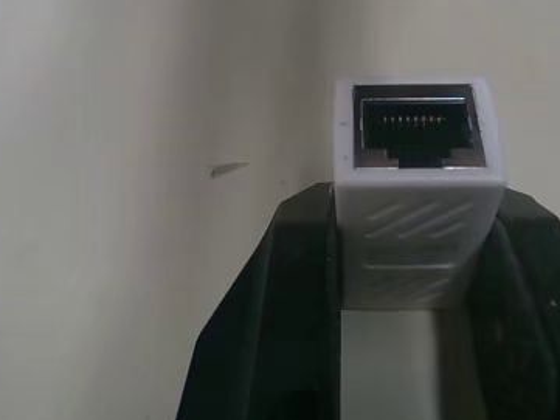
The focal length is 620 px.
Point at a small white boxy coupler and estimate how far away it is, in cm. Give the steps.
Pixel: (414, 148)
Endpoints: (335, 194), (501, 194)
Size in pixels = 501 − 335 = 166 px
True size ≈ 2.0 cm
Distance from the camera = focal length × true size ÷ size in pixels = 620 × 2.0 ÷ 166 = 7.5 cm
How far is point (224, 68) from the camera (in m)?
0.136
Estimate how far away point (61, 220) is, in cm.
11.2
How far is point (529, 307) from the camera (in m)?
0.066
